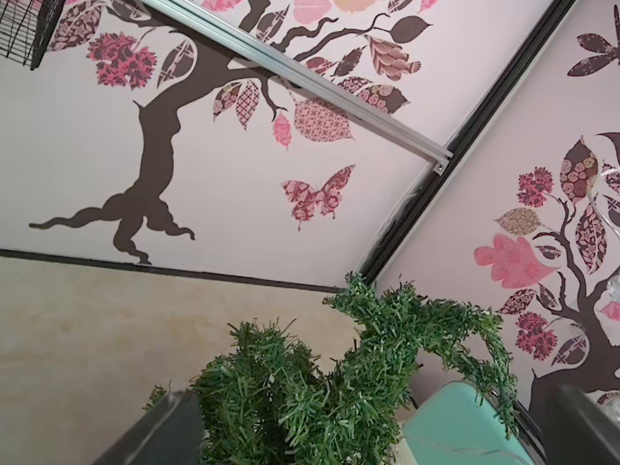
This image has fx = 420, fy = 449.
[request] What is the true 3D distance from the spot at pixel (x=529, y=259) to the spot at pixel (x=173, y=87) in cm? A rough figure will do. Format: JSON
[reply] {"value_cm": 75}
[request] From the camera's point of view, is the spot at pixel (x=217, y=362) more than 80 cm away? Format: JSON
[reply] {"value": false}
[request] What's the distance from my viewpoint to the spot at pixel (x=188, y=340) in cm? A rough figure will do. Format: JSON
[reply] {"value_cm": 74}
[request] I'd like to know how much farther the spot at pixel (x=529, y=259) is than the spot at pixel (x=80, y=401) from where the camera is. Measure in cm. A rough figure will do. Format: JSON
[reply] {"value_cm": 27}
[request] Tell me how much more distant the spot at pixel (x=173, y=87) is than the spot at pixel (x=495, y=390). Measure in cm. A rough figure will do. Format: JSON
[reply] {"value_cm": 39}
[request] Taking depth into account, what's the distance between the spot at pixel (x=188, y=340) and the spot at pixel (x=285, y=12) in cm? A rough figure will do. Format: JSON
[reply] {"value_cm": 52}
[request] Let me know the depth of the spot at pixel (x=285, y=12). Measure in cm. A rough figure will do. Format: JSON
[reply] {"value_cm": 66}
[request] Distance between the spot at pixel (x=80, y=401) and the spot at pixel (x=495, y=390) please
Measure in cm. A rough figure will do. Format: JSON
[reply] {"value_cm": 50}
